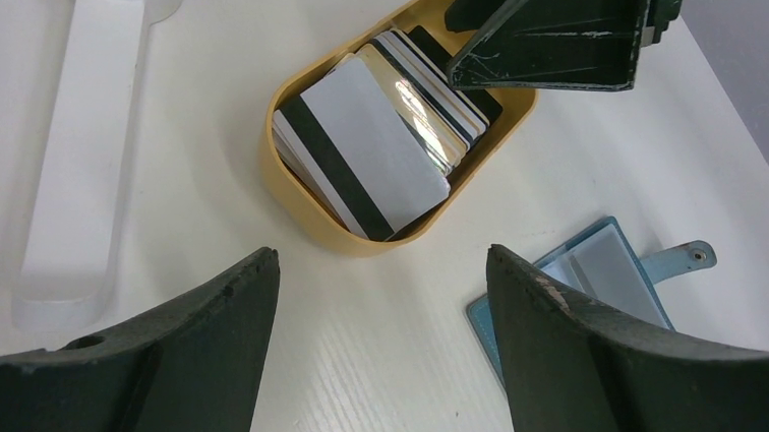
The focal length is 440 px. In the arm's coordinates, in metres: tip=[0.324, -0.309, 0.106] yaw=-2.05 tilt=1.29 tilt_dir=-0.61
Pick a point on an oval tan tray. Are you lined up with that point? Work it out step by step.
Oval tan tray: at (420, 12)
Where the gripper would land if lowered vertically: (312, 299)
Gap right in the image ≈ 0.054 m
Gap up in the image ≈ 0.186 m
Image right, in the arm's axes = (cos(yaw), sin(yaw)) = (cos(-2.05), sin(-2.05)) = (-0.461, -0.887)
Image up, in the arm's axes = (-sin(yaw), cos(yaw)) = (0.887, -0.461)
Move = gap right × image right + gap up × image up = 0.054 × (-0.461, -0.887) + 0.186 × (0.887, -0.461) = (0.140, -0.134) m
New position = tip + move = (0.324, -0.309) + (0.140, -0.134) = (0.464, -0.443) m
Distance to move = √(0.140² + (-0.134)²) = 0.194 m
Lined up (within 0.02 m)? 0.194 ≥ 0.02, so no
